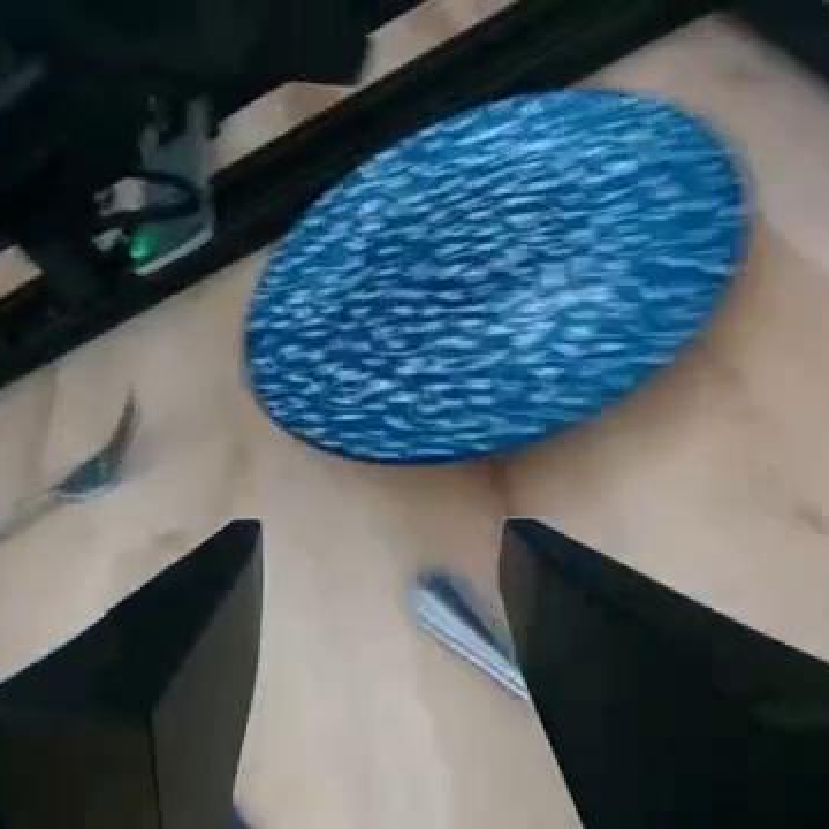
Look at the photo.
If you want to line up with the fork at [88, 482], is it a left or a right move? I'd say left.
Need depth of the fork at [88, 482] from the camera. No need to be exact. Roughly 38 cm from the viewpoint.
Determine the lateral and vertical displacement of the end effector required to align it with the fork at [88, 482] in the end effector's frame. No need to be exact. Go 13 cm left and 11 cm down.
